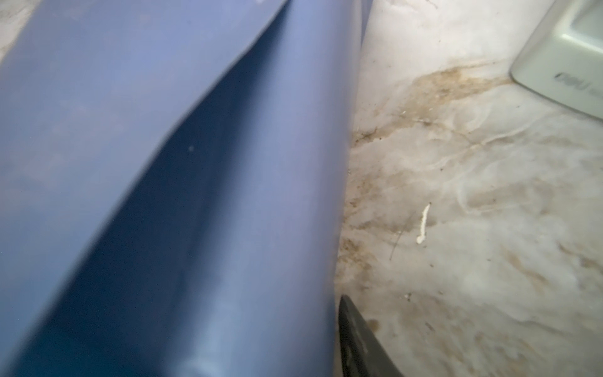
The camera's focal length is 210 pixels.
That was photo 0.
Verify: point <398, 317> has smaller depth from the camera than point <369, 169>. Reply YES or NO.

YES

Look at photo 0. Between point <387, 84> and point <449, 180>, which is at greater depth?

That's point <387, 84>.

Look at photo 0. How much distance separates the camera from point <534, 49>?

About 9.9 centimetres from the camera.

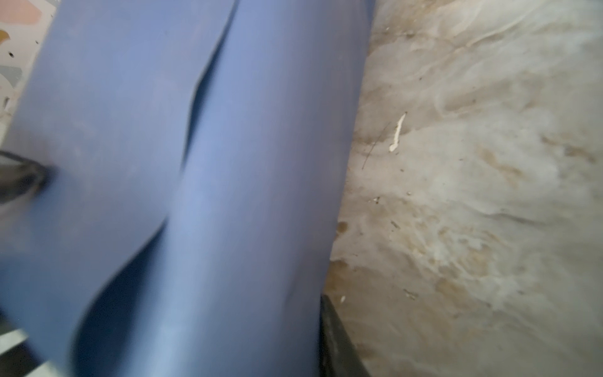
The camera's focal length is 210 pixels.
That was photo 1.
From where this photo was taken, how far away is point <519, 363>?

I'd estimate 7.1 centimetres.

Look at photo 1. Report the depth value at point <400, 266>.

9.0 centimetres.

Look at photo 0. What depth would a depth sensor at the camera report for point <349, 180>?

Its depth is about 11.6 centimetres.

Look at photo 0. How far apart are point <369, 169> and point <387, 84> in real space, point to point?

They're about 5.3 centimetres apart.

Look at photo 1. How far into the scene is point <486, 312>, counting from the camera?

Estimated at 7.7 centimetres.

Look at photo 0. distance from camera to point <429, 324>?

9.1 centimetres, roughly.

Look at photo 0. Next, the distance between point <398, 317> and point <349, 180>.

I get 6.4 centimetres.

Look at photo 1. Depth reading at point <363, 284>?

Maybe 9.4 centimetres.

